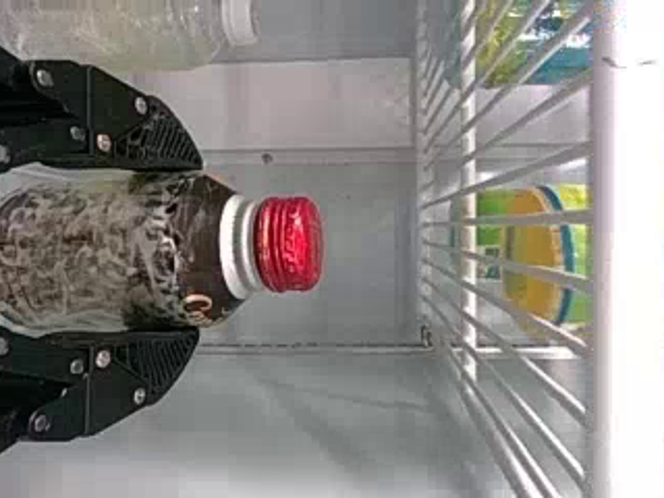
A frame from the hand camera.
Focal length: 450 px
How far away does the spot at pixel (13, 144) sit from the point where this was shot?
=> Roughly 10.5 cm from the viewpoint.
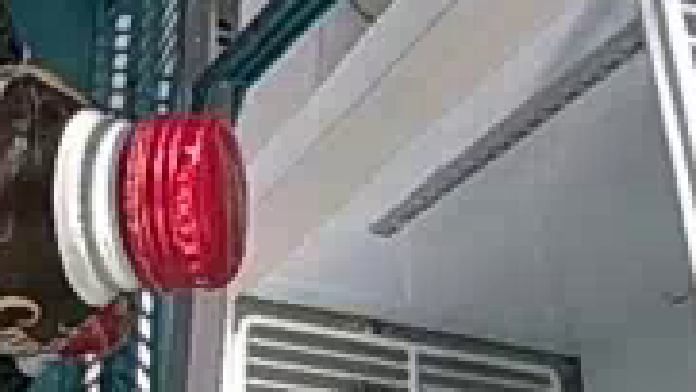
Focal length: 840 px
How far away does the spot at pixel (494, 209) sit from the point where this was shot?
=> Roughly 56.0 cm from the viewpoint.
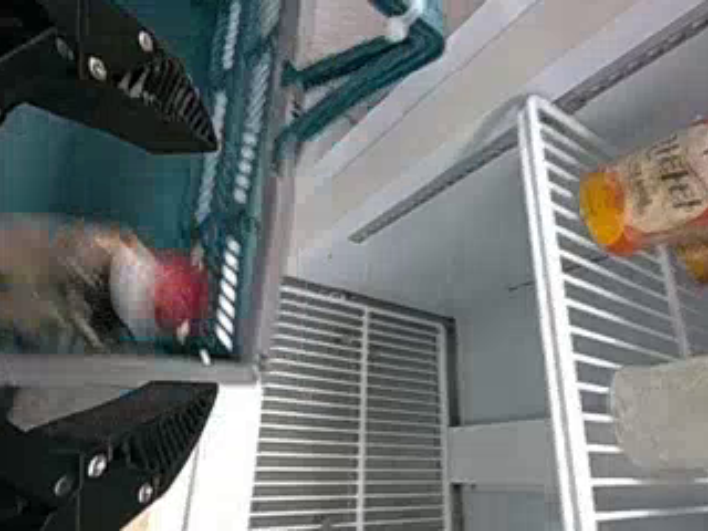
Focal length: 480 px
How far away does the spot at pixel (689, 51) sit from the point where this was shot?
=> Roughly 30.8 cm from the viewpoint.
